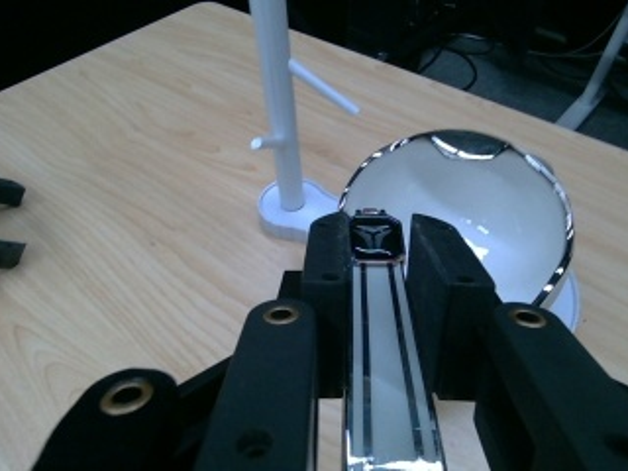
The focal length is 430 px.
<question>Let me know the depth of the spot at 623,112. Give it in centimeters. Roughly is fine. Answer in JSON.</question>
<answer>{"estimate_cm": 145}</answer>
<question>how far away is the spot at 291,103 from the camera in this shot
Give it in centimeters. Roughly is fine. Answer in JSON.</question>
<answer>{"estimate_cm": 29}</answer>
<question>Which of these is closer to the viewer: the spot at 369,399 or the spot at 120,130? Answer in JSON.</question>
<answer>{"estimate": "spot at 369,399"}</answer>
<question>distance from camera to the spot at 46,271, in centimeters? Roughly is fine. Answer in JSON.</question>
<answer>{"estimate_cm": 35}</answer>
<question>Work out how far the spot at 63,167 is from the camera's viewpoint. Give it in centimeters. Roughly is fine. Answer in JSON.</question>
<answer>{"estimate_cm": 43}</answer>
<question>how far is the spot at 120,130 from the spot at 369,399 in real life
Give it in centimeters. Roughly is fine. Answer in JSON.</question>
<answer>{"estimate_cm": 47}</answer>
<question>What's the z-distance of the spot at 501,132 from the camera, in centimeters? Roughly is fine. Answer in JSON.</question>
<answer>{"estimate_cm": 42}</answer>
